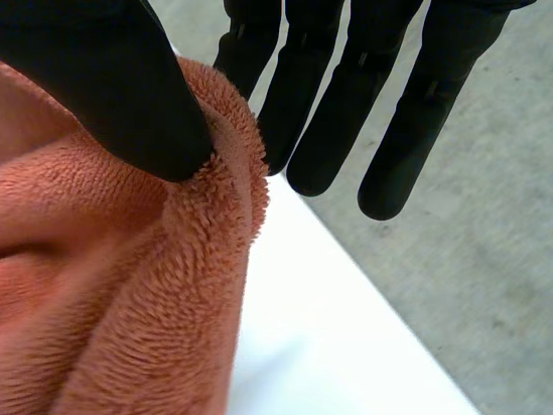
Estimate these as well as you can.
**Guess how far the surface at (522, 14) is from the lens. In inches, please.**
20.5 in

**quick q: the surface at (498, 204) under 10 in from the cam? (yes/no)**
no

**Estimate depth: the surface at (546, 184). In inches, please.**
20.5 in

**Estimate depth: the surface at (455, 140). In inches, please.**
22.5 in

**The surface at (463, 390) or the surface at (391, 198): which one is farther away from the camera?**
the surface at (463, 390)

**How far off is the surface at (534, 192) from whoever took this picture, in inches?**
20.8 in

